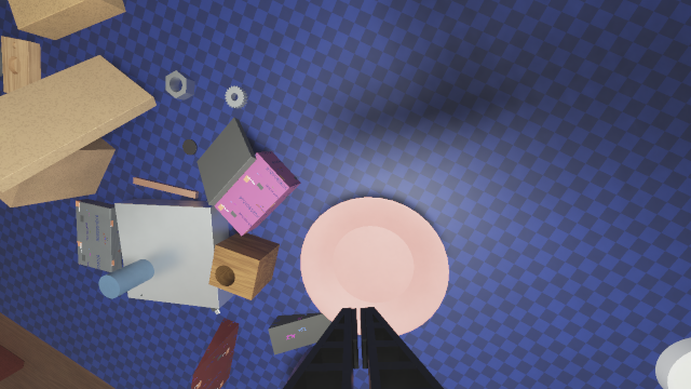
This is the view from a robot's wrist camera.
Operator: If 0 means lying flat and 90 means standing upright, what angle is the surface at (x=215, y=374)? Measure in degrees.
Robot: 90 degrees
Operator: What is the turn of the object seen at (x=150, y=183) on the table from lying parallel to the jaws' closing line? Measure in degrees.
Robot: 13 degrees
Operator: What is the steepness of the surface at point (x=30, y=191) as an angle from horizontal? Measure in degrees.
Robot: 90 degrees
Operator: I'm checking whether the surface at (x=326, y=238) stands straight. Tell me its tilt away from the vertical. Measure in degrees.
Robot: 68 degrees
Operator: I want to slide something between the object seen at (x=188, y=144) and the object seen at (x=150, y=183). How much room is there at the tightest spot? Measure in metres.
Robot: 0.05m
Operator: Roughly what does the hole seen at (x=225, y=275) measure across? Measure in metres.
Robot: 0.03m
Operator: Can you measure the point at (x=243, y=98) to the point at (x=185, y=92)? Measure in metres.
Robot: 0.08m
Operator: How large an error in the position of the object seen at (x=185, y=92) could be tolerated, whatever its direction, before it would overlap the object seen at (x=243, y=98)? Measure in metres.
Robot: 0.05m
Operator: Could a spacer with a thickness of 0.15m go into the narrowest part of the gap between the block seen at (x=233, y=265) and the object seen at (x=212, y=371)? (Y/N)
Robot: N
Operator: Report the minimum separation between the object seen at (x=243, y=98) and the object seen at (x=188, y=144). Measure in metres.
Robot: 0.08m
